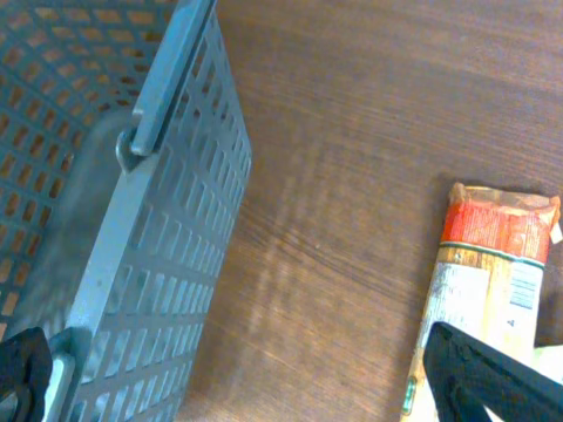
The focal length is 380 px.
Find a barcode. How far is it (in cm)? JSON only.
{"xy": [524, 273], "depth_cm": 32.9}
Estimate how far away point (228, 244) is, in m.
0.43
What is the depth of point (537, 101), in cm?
40.0
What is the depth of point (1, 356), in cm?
7.6
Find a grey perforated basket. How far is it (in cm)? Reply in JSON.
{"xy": [58, 144], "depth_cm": 44.4}
